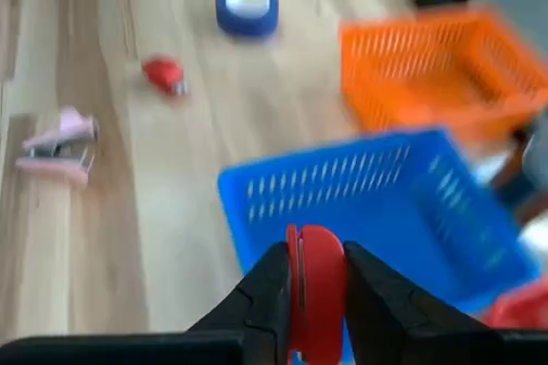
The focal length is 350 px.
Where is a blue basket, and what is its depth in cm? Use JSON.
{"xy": [408, 212], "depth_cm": 25.8}
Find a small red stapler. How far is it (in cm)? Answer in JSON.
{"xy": [314, 292], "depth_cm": 8.7}
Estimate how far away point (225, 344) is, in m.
0.035
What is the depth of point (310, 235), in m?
0.094
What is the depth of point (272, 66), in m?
0.329
